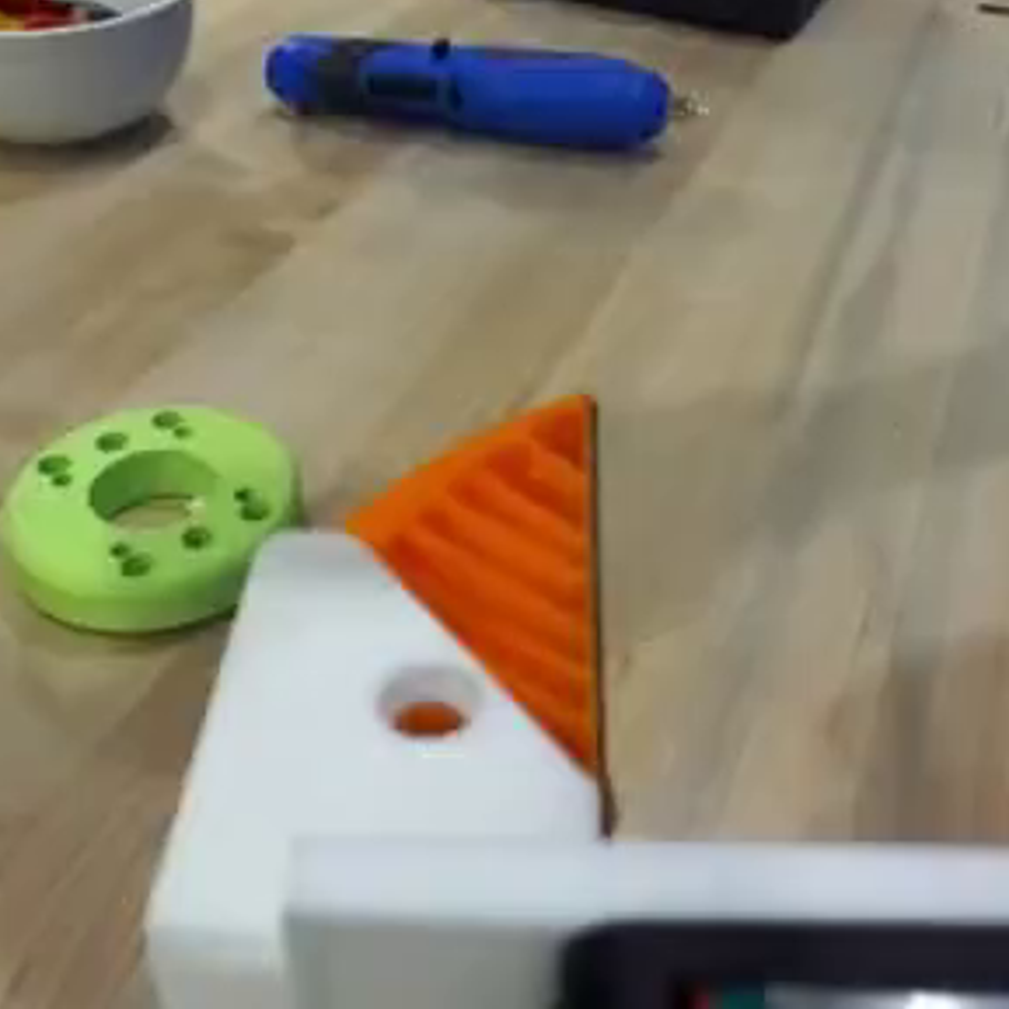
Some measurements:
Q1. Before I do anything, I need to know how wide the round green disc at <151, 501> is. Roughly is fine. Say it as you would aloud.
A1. nine centimetres

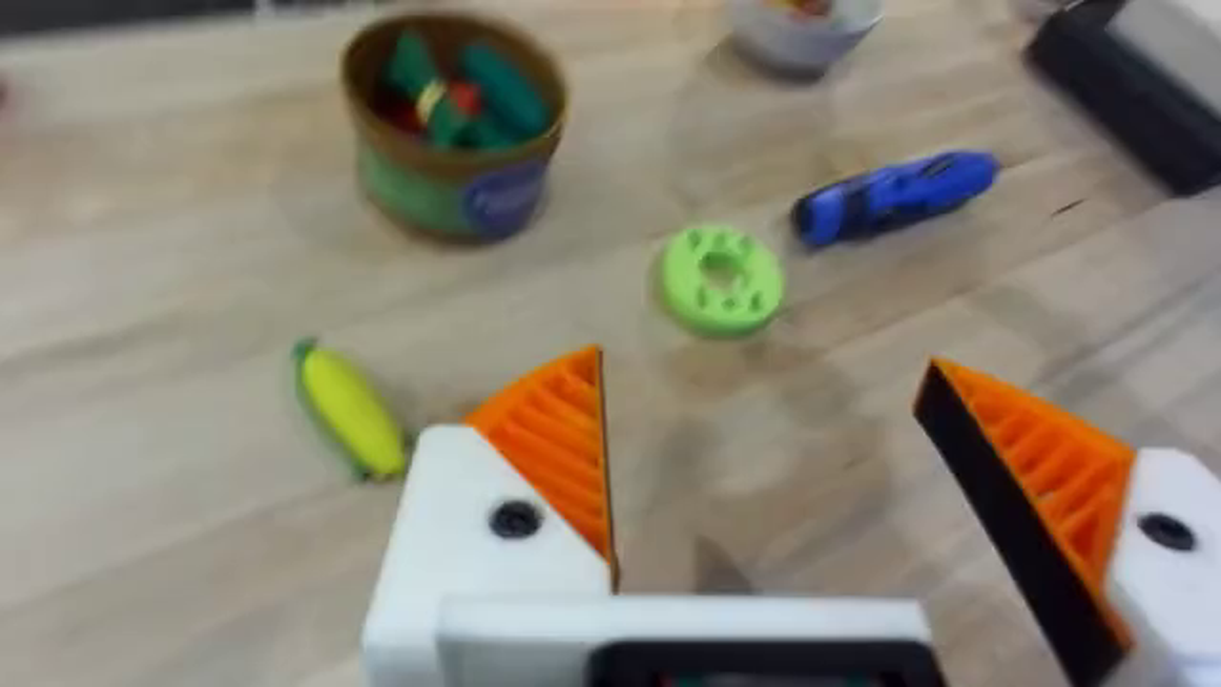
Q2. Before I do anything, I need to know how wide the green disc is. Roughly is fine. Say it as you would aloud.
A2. nine centimetres

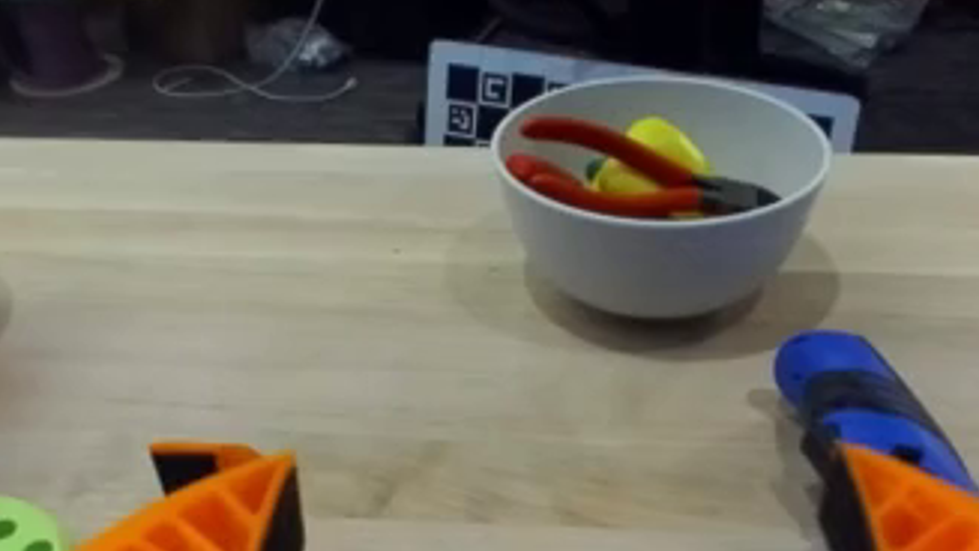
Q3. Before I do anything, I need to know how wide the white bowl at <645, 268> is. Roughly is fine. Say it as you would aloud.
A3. thirteen centimetres

